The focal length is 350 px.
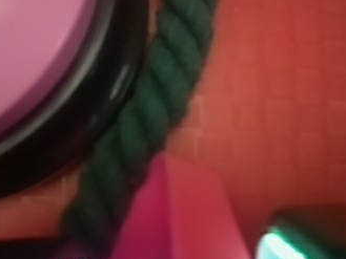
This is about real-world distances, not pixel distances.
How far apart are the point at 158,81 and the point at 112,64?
1.3 centimetres

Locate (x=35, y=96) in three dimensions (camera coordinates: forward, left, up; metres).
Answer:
(0.055, 0.022, 0.005)

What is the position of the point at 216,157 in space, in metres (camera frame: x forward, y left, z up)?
(0.085, -0.011, -0.007)

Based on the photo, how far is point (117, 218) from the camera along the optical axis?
0.252ft

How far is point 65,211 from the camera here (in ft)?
0.260

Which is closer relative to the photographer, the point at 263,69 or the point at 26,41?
the point at 26,41

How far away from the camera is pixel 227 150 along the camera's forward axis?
8.6 cm

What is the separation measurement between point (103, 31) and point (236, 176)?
0.153 ft

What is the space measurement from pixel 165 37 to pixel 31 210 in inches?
2.00

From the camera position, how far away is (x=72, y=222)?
0.077m

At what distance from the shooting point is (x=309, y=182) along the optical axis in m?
0.087

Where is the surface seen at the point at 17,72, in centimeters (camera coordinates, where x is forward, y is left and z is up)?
(5.1, 2.3, 0.8)

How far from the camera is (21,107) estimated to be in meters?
0.054

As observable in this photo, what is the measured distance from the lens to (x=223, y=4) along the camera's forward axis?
8.9 centimetres

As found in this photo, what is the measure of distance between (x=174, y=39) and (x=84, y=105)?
0.026 m

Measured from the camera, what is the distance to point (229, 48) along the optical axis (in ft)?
0.290

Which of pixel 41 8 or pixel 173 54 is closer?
pixel 41 8

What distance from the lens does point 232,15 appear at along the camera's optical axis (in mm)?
89

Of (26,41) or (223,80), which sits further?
(223,80)

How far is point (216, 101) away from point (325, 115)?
1.14 inches
